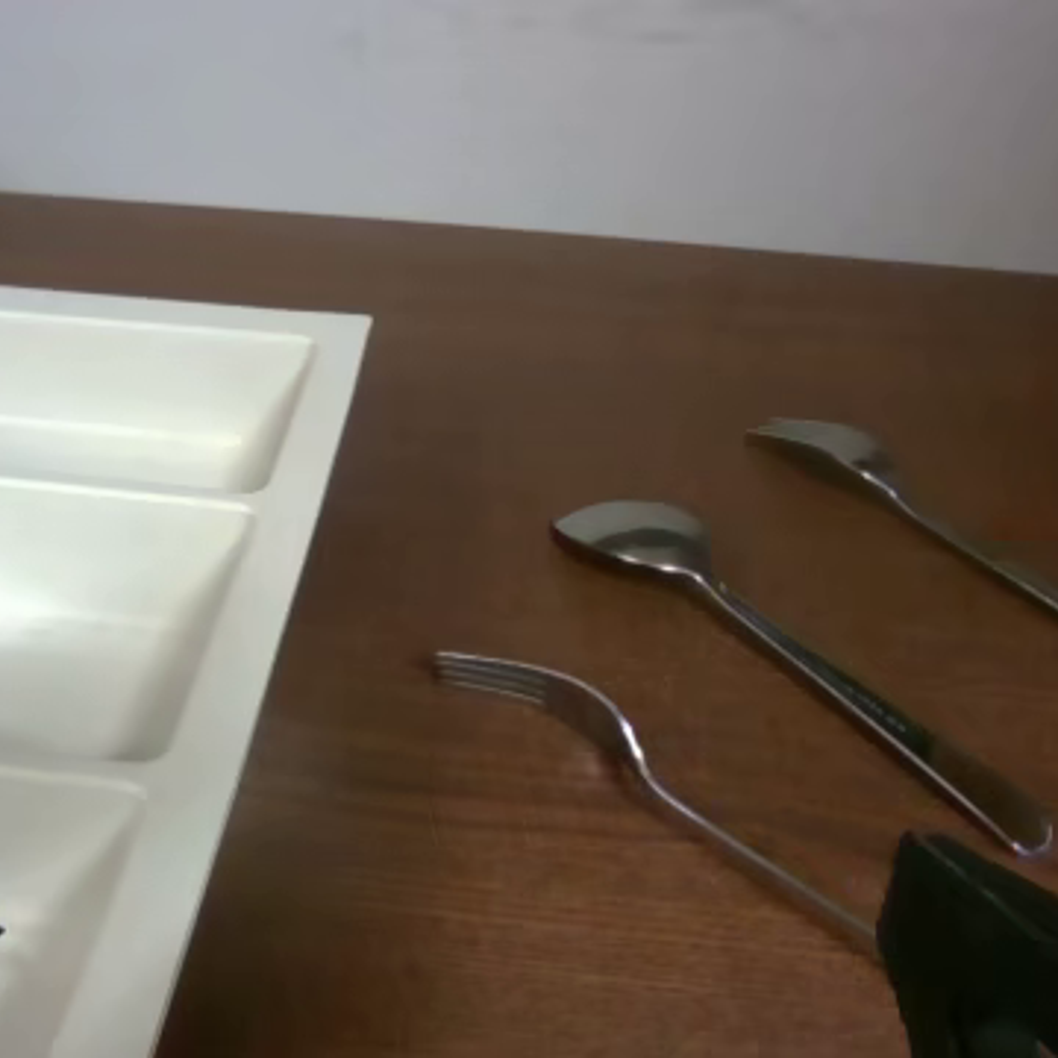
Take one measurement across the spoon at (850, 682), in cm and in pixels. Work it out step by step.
Physical size ~ 17.7 cm
Edges: (591, 506), (1045, 814)
Apparent size = sqrt((1045 - 591)**2 + (814 - 506)**2) = 549 px
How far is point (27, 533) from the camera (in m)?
0.307
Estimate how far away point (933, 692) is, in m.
0.313
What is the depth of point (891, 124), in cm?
53.3
